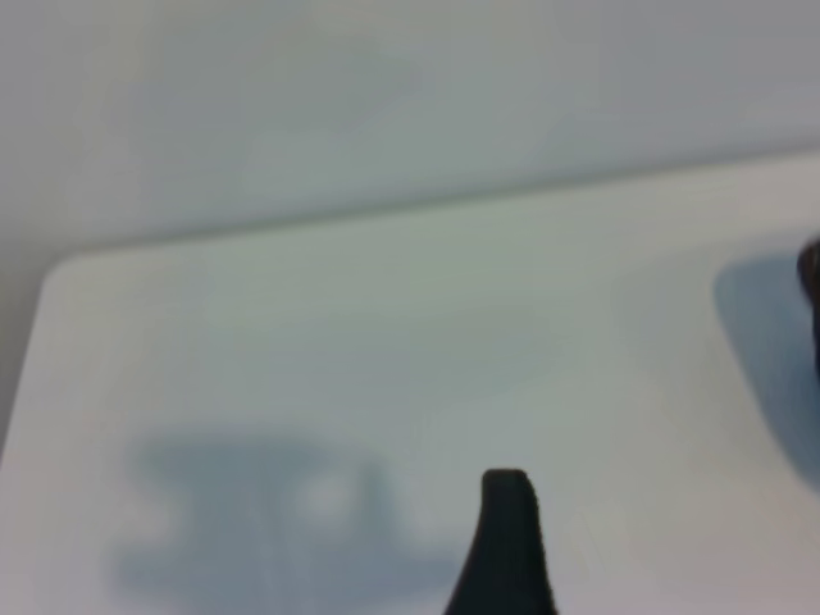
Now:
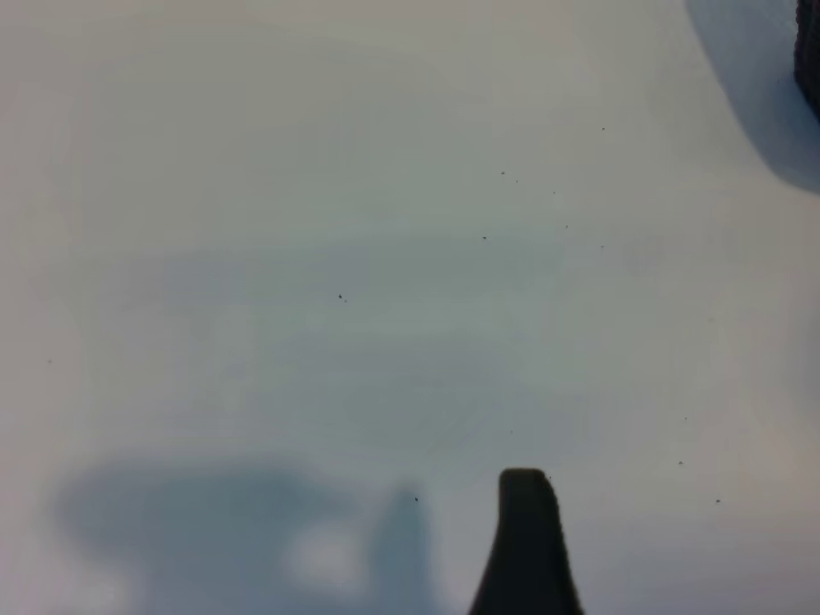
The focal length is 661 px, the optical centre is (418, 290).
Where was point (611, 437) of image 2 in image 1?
out of view
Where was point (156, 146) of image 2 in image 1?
[255, 484]
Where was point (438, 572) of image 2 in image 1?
out of view
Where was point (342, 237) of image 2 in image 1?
[408, 573]
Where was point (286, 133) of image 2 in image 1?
[357, 465]
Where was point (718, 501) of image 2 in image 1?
out of view
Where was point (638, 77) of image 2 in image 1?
[653, 389]
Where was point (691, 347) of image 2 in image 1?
out of view
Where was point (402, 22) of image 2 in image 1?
[447, 339]
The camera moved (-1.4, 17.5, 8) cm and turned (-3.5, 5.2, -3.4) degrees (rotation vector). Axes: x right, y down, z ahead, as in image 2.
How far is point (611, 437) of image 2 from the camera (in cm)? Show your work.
Same point in image 1: out of view, so can't triangulate
Depth by eye ≈ 28.8 cm
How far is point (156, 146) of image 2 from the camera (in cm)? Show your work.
Same point in image 1: (255, 484)
Lens distortion: small
With the camera's turn undone = (255, 484) rotated by (3.5, -5.2, 3.4) degrees = (183, 434)
Shift in y = 434 - 146 = 288 px
Pixels from centre = 434 - 290 = 144 px
Depth = (focal length * move down - pixels from centre * move ahead) / shift = (661 * 17.5 - 144 * 8) / 288 = (11567.5 - 1152) / 288 = 10415.5 / 288 = 36.2 cm
